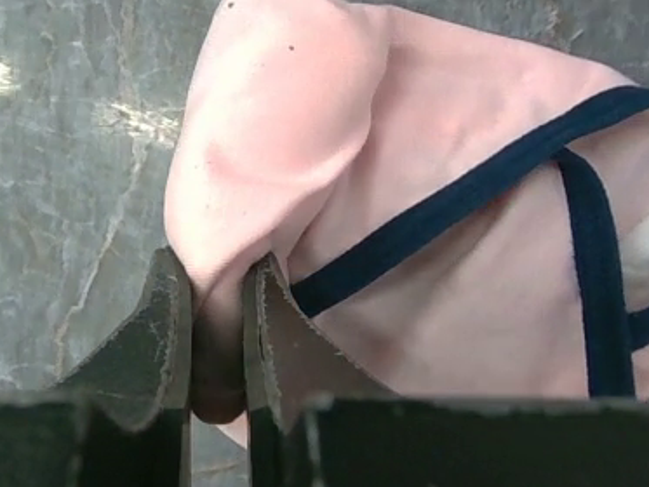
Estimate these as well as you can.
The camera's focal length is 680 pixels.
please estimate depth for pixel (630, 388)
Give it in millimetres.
Around 143 mm.

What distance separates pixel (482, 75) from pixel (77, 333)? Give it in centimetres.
Around 12 cm, point to point.

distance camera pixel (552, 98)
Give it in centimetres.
About 14 cm from the camera.

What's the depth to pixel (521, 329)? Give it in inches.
It's 6 in away.

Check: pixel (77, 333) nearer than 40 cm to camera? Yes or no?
yes

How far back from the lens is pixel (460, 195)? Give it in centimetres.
I'd estimate 14 cm.

